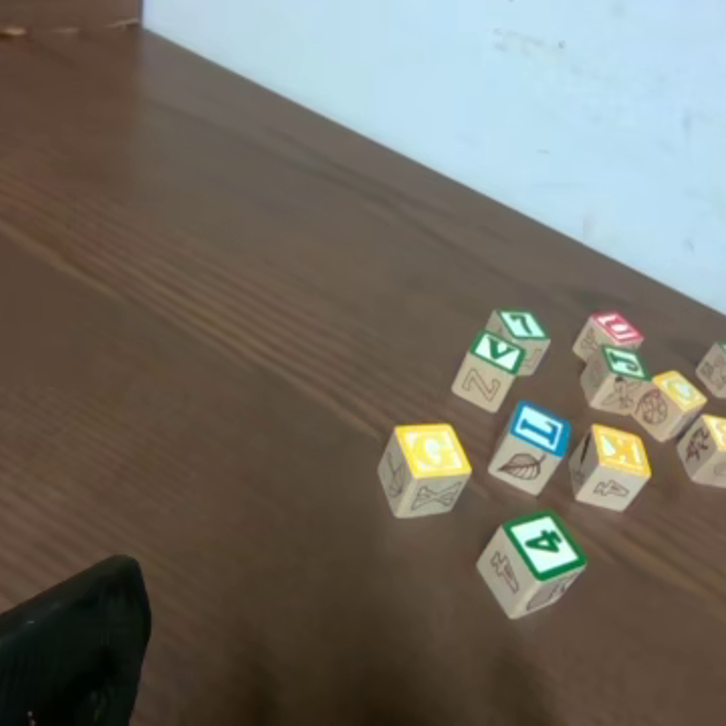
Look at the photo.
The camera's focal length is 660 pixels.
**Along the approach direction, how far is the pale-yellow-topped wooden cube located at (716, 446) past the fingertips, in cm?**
About 25.0 centimeters

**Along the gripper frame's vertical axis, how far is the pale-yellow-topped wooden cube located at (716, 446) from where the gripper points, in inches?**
Down by 5.5 inches

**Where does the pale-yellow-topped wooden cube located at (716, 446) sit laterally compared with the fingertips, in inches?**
Right by 5.9 inches

